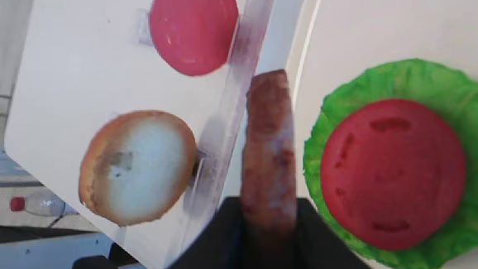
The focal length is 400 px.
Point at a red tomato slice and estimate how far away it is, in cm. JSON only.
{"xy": [394, 162], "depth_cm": 22.2}
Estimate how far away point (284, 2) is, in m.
0.30
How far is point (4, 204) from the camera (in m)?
1.15
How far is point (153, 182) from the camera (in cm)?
32.5
